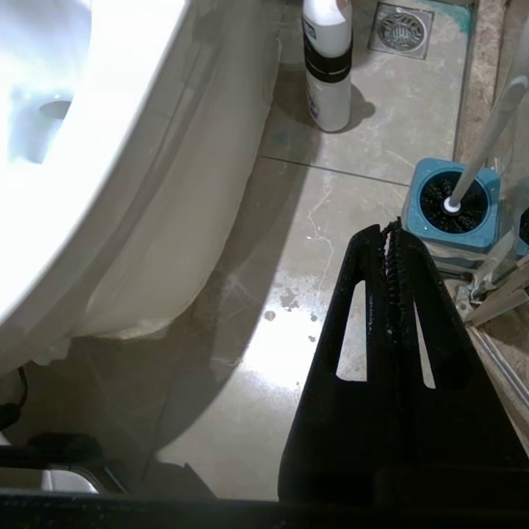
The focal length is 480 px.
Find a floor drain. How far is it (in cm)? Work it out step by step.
Location: (404, 29)
Edge pixels: (372, 26), (429, 36)
Size in the image = √((429 − 372)² + (36 − 26)²) = 58 px
Actual size ≈ 9.6 cm
Depth = focal length × actual size ÷ size in the image = 480 × 9.6 ÷ 58 = 79.4 cm
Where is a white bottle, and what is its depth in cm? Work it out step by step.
Location: (328, 67)
Edge pixels: (304, 66), (351, 66)
Size in the image = 351 − 304 = 47 px
Actual size ≈ 6.0 cm
Depth = focal length × actual size ÷ size in the image = 480 × 6.0 ÷ 47 = 61.3 cm
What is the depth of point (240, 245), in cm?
68.0
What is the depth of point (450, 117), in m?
0.752
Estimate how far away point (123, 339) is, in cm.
64.6
